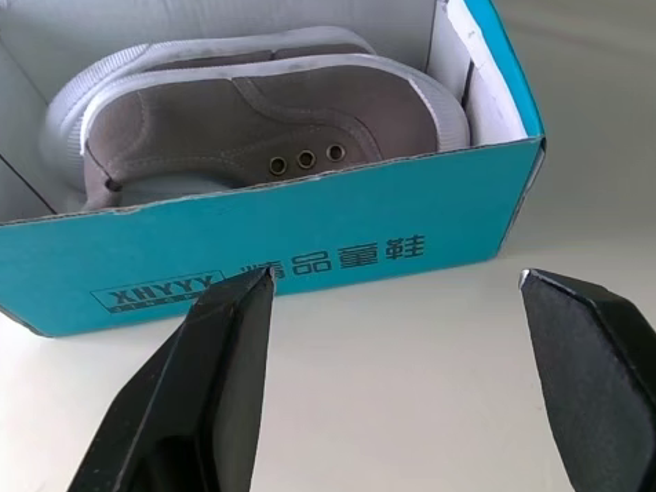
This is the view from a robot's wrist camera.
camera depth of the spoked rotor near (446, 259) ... Spoked rotor not visible
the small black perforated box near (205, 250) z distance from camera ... Not in the image
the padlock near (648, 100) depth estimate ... Not visible
